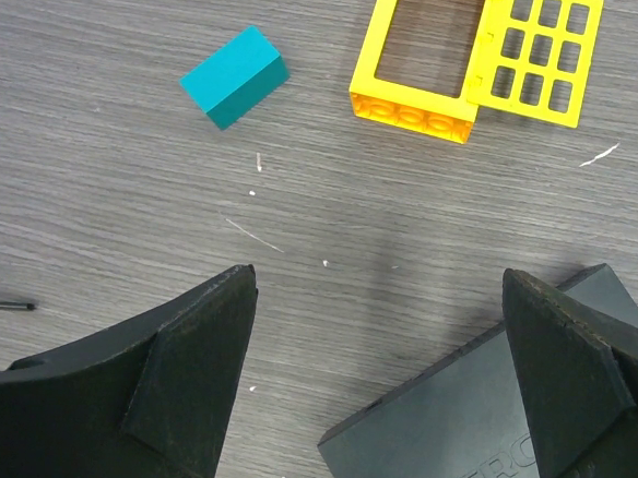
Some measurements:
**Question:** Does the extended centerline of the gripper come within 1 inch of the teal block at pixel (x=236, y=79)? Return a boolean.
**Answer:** false

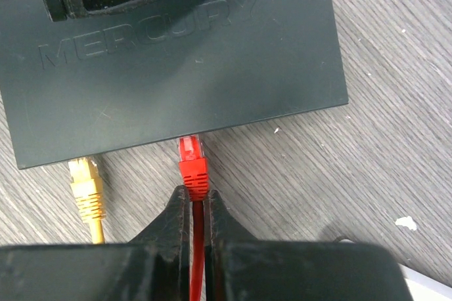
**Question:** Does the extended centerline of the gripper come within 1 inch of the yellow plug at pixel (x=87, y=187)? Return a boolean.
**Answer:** false

